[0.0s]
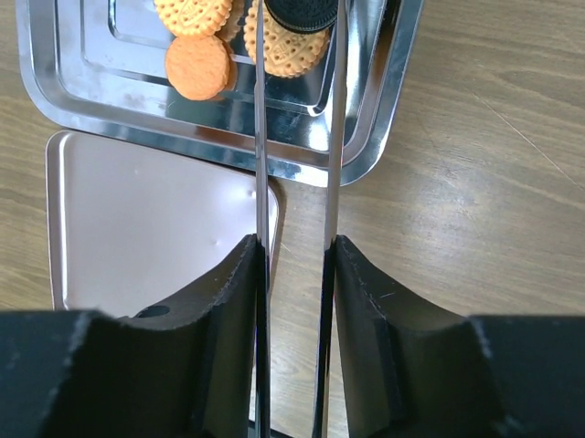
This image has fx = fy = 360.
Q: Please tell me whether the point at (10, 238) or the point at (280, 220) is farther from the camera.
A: The point at (10, 238) is more distant.
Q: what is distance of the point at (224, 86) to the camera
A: The depth is 22.8 cm.
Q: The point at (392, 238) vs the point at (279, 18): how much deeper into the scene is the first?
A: The point at (392, 238) sits 4.0 cm further back.
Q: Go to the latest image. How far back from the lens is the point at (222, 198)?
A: Its depth is about 25.5 cm.
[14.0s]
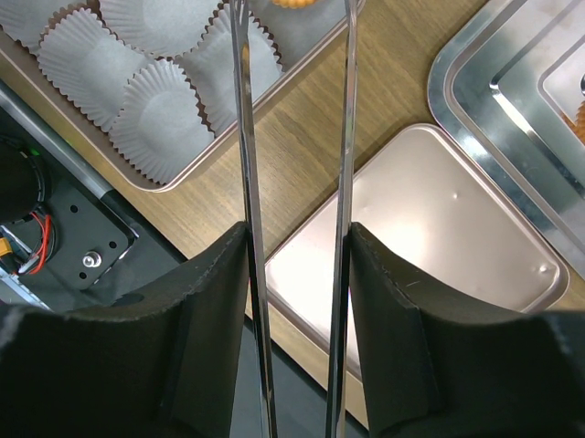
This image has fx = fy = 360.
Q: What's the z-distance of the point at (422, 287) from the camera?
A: It's about 8.2 cm away.
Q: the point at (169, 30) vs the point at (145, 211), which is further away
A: Looks like the point at (145, 211).
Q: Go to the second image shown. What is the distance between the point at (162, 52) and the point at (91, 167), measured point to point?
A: Around 10.9 cm, point to point.
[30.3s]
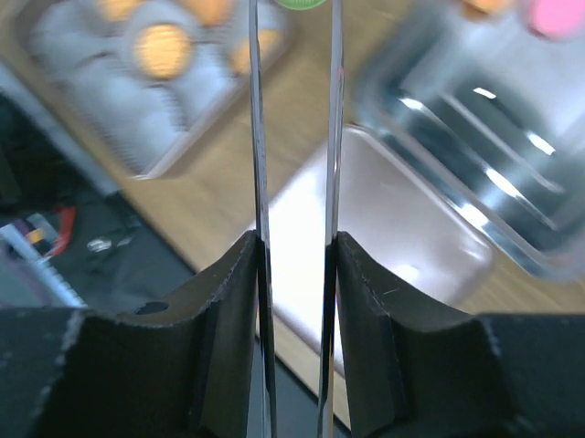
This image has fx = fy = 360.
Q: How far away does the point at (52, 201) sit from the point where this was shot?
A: Its depth is about 33.2 cm.
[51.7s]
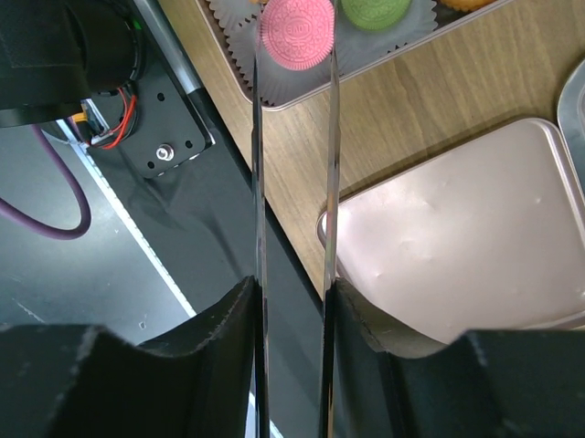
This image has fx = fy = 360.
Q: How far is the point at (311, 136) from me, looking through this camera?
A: It's roughly 27.5 cm from the lens.
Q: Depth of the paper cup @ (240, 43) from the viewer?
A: I'd estimate 22.6 cm.
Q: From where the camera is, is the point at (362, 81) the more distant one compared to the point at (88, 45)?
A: Yep.
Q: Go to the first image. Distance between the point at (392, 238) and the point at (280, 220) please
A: Somewhere around 7.7 cm.
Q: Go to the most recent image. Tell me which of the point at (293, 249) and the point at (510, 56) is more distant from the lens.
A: the point at (293, 249)
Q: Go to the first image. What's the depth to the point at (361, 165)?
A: Somewhere near 21.5 cm.
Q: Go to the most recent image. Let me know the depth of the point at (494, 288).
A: 30.3 cm from the camera.
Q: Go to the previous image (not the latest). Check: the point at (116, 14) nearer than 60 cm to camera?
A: Yep.
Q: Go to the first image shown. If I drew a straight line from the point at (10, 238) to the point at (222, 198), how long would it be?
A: About 21.1 cm apart.
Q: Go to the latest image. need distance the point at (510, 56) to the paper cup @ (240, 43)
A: They're about 17.6 cm apart.
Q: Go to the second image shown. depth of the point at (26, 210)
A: 24.9 cm or so.
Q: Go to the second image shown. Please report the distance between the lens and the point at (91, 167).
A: Estimated at 27.4 cm.
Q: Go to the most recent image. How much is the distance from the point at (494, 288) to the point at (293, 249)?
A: Just about 17.6 cm.
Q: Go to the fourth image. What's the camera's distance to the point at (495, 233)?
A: It's roughly 28.3 cm from the lens.
